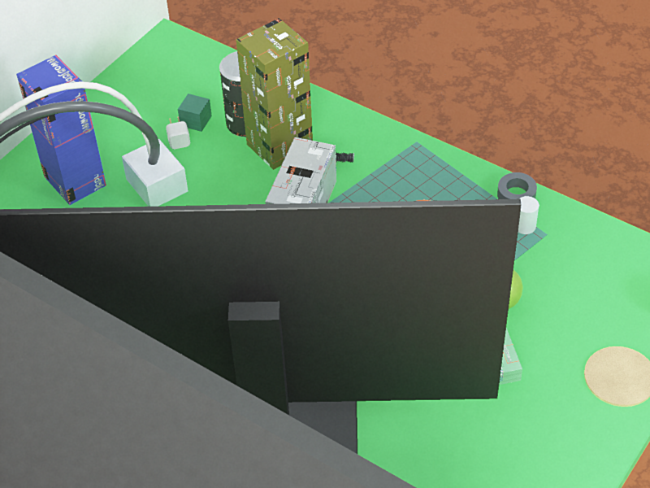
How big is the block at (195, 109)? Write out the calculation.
Real span ≈ 4.8 cm
Edge pixels: (186, 124), (204, 97)
Apparent span = √((204 − 186)² + (124 − 97)²) = 32 px
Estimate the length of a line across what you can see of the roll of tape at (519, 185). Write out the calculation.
Real span ≈ 5.5 cm
Edge pixels: (498, 185), (536, 185)
Apparent span = 536 − 498 = 38 px
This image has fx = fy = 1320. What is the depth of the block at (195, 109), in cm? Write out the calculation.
Depth = focal length × real span / apparent span = 1320 × 4.8 / 32 = 198.0 cm
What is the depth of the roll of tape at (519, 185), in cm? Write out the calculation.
Depth = focal length × real span / apparent span = 1320 × 5.5 / 38 = 191.1 cm
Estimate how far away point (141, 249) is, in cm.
137.8
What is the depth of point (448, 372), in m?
1.544
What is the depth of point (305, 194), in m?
1.825
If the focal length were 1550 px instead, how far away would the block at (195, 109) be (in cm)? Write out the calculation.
Depth = focal length × real span / apparent span = 1550 × 4.8 / 32 = 232.5 cm
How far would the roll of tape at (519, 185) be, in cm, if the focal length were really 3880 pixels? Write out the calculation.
Depth = focal length × real span / apparent span = 3880 × 5.5 / 38 = 561.6 cm
